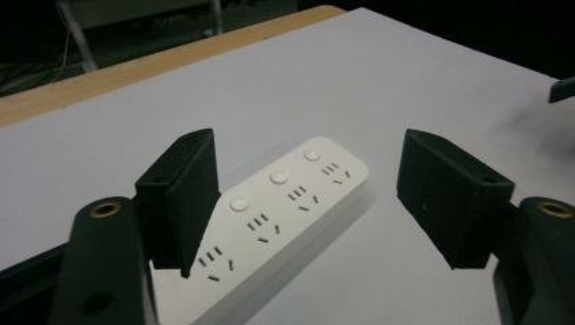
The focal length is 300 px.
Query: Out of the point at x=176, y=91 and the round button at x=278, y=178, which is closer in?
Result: The closer one is the round button at x=278, y=178.
